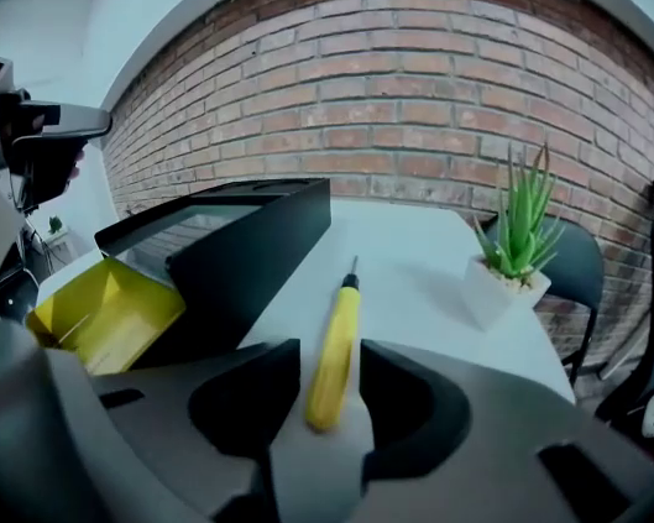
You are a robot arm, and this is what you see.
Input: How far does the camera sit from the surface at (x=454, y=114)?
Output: 27.5 centimeters
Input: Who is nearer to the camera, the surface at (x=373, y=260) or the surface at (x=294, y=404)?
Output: the surface at (x=294, y=404)
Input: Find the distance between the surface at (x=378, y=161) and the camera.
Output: 38.3 centimeters
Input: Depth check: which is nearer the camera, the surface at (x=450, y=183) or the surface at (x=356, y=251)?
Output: the surface at (x=356, y=251)
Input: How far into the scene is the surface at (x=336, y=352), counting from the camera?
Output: 10.1 centimeters
